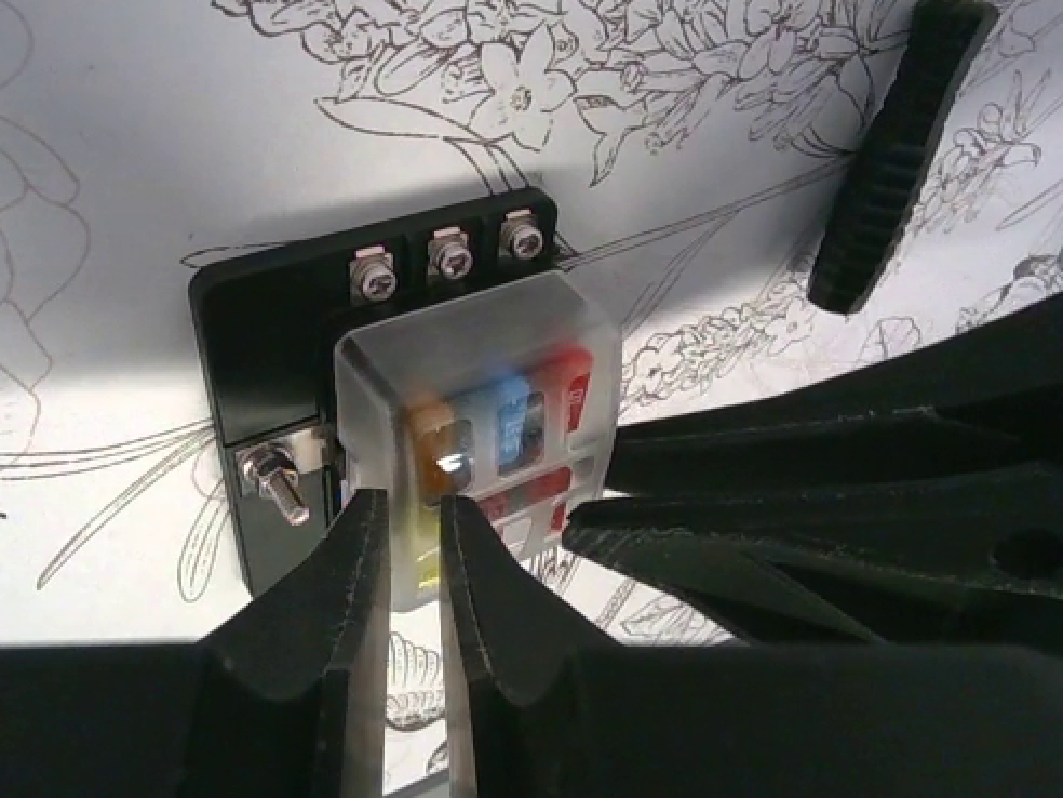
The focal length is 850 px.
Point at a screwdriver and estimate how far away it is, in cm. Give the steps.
Pixel: (871, 208)
Edge pixels: (892, 84), (950, 110)
Size in pixels = sqrt((950 - 892)**2 + (110 - 84)**2) = 64 px
Physical size ~ 1.4 cm
Depth = focal length * physical size / size in pixels = 850 * 1.4 / 64 = 18.6 cm
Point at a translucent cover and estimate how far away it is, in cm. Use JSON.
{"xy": [478, 394], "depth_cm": 14.6}
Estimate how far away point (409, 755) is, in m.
0.289
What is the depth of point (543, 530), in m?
0.180
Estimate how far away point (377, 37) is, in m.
0.128
